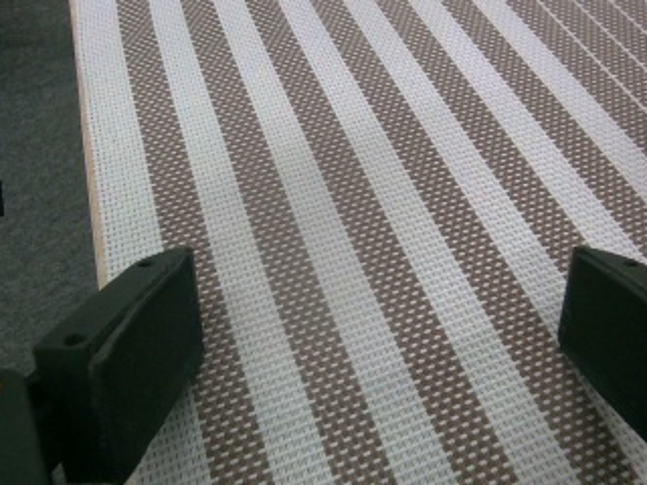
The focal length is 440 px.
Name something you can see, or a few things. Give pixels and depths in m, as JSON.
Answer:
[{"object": "striped placemat", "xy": [395, 172], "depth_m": 0.124}]

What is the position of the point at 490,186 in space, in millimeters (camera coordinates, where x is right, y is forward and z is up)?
(46, 120, 15)

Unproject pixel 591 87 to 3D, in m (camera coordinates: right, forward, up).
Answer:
(0.087, 0.138, 0.050)

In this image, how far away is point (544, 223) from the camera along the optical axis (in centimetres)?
11.4

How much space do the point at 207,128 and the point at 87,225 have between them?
0.879 meters

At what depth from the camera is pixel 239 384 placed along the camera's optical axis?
0.318 feet

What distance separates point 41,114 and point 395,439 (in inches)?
48.53

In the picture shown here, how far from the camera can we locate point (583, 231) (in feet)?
0.369

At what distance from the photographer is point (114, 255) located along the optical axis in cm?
11.3

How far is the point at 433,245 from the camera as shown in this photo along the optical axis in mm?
112

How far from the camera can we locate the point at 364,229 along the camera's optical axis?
11.5 cm

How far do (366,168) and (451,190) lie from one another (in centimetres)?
2.4

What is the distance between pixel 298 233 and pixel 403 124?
49 mm

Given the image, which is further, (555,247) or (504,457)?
(555,247)

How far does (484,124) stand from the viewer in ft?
0.432

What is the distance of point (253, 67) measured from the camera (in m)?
0.146

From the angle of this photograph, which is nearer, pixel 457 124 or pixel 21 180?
pixel 457 124

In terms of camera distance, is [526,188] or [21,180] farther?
[21,180]
